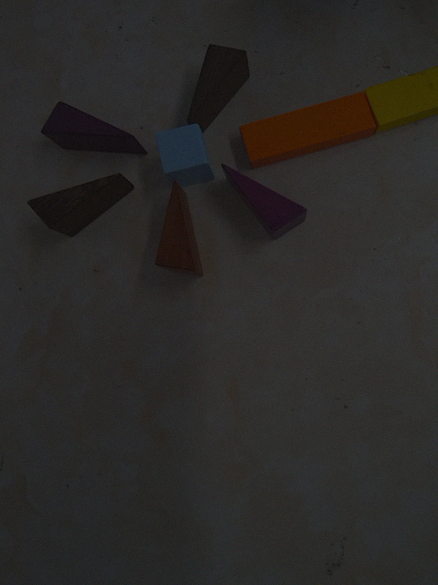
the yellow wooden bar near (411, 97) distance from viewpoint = 253 millimetres
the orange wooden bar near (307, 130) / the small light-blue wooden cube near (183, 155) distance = 84 millimetres
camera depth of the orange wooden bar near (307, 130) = 260 millimetres
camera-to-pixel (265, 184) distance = 274 millimetres
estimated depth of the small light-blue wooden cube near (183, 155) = 254 millimetres
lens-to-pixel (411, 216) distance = 259 millimetres
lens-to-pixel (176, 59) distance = 291 millimetres
